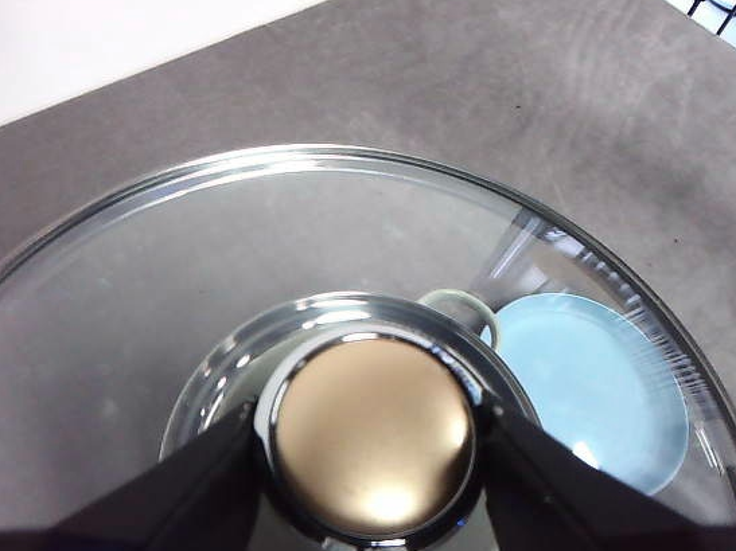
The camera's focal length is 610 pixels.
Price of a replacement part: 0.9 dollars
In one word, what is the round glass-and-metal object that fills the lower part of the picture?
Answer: Lid
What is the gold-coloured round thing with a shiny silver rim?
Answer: It is the knob of a glass lid.
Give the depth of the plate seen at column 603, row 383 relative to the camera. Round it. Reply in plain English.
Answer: The depth is 56cm.
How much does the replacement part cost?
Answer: 0.9 dollars
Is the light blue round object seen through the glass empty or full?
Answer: It looks empty
